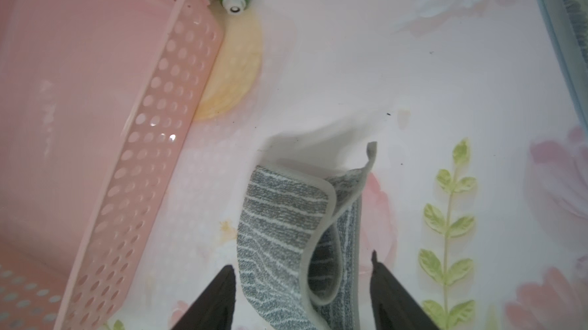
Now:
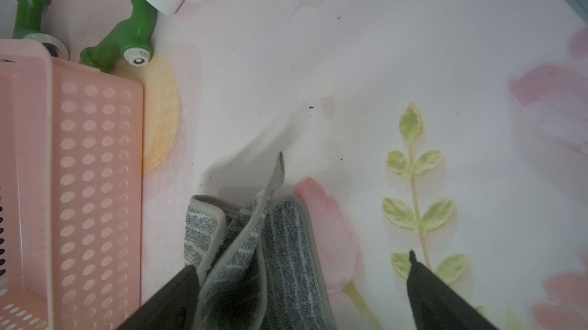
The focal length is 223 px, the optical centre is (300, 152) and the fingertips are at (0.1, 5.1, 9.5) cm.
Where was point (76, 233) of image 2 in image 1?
[131, 160]
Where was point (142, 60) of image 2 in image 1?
[237, 10]
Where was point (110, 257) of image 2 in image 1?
[142, 196]
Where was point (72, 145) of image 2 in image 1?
[165, 67]
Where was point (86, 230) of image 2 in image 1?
[138, 160]
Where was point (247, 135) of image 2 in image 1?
[321, 118]
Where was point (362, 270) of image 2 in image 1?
[393, 258]
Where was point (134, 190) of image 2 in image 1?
[181, 134]
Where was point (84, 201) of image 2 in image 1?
[149, 129]
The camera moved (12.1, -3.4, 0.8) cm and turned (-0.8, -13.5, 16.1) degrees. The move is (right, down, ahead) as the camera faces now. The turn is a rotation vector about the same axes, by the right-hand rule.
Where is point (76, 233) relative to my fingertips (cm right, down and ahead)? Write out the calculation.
Match in image 1: (131, 160)
Lens distortion: small
With the camera's turn undone = (131, 160) rotated by (0.8, 13.5, -16.1) degrees = (209, 190)
Disparity in x = 209 - 76 = 133 px
Pixels from centre = 209 - 300 = -91 px
Depth = (focal length × move right - pixels from centre × move ahead) / disparity = (223 × 12.1 - (-91) × 0.8) / 133 = (2698.3 - (-72.8)) / 133 = 2771.1 / 133 = 20.8 cm
Right of the camera ≈ -21.1 cm
Down from the camera ≈ 7.1 cm
From the fingertips = (right, down, depth) - fingertips = (-21.1, 7.1, 20.8) - (0.1, 5.1, 9.5) = (-21.2, 2.0, 11.3) cm
Would closing now pinch that exact spot? no
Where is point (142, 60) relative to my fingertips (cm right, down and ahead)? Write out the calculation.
Match in image 1: (237, 10)
Lens distortion: small
With the camera's turn undone = (237, 10) rotated by (0.8, 13.5, -16.1) degrees = (255, 29)
Disparity in x = 255 - 142 = 113 px
Pixels from centre = 255 - 300 = -45 px
Depth = (focal length × move right - pixels from centre × move ahead) / disparity = (223 × 12.1 - (-45) × 0.8) / 113 = (2698.3 - (-36)) / 113 = 2734.3 / 113 = 24.2 cm
Right of the camera ≈ -17.3 cm
Down from the camera ≈ -9.3 cm
From the fingertips = (right, down, depth) - fingertips = (-17.3, -9.3, 24.2) - (0.1, 5.1, 9.5) = (-17.4, -14.4, 14.7) cm
Would closing now pinch that exact spot? no
